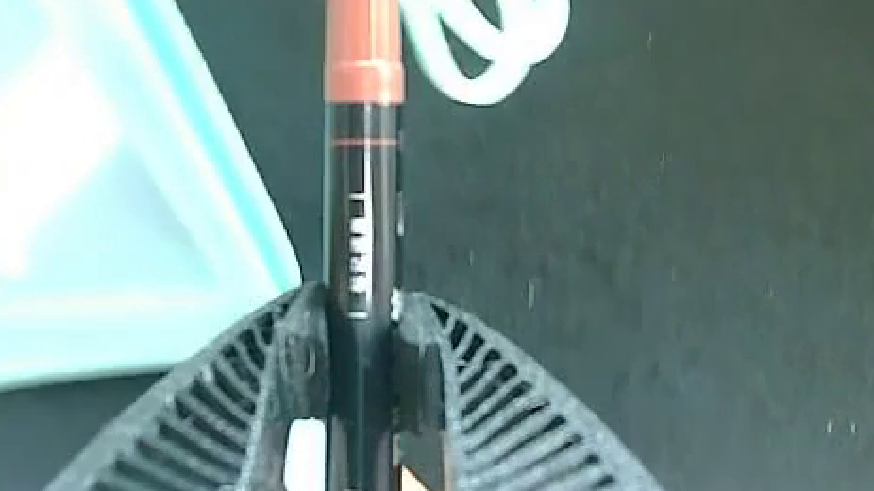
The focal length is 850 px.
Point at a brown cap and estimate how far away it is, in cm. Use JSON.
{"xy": [365, 68], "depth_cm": 13.5}
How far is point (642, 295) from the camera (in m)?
0.275
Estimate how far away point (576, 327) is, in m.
0.269
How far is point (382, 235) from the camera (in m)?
0.136
